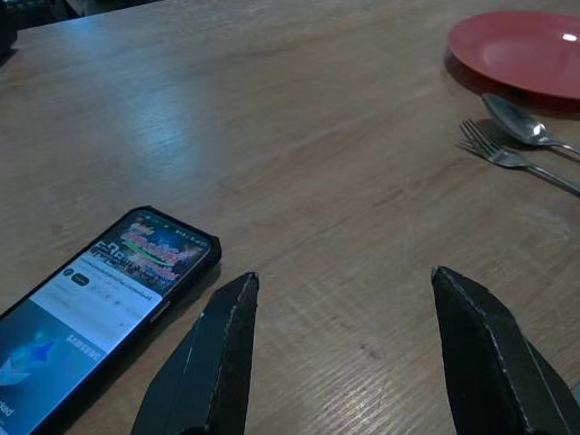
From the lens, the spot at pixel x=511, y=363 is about 2.9 inches away.
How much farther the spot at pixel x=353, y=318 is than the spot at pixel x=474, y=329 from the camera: 6.2 inches.
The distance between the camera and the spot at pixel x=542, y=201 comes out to 12.1 inches.
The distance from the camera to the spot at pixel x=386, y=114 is 15.4 inches.
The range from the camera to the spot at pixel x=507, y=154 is 13.6 inches.
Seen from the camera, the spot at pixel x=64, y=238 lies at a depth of 11.6 inches.
